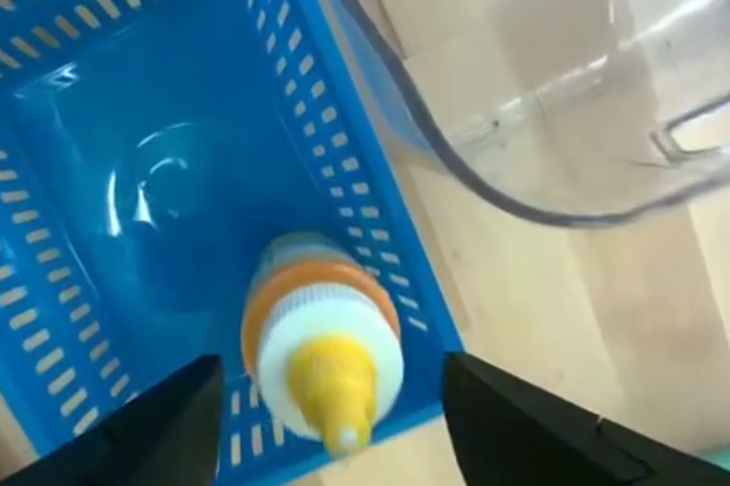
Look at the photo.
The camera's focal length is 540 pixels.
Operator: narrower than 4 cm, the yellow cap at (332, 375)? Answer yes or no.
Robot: Yes.
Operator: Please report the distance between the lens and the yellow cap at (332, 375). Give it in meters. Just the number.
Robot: 0.087
